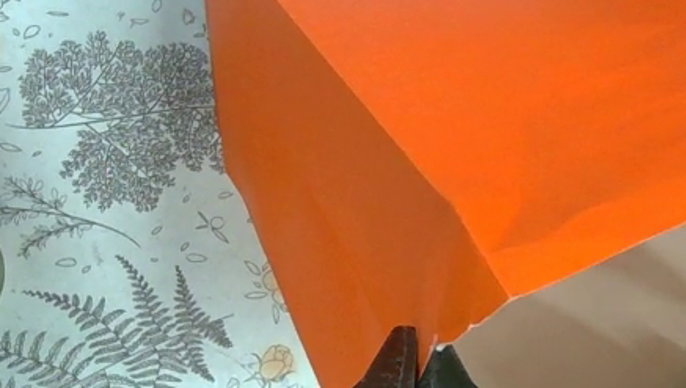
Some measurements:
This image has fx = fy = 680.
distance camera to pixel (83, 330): 339 millimetres
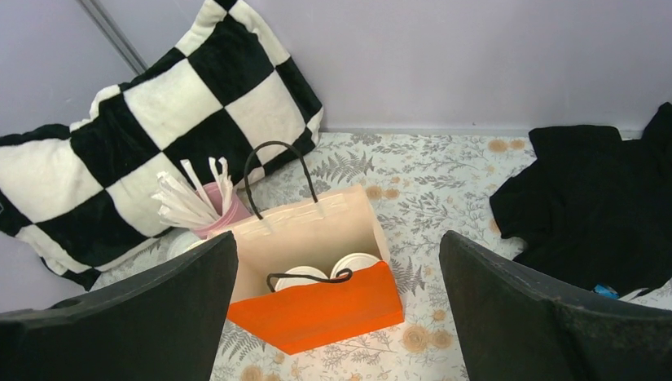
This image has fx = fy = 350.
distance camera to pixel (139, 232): 747 millimetres
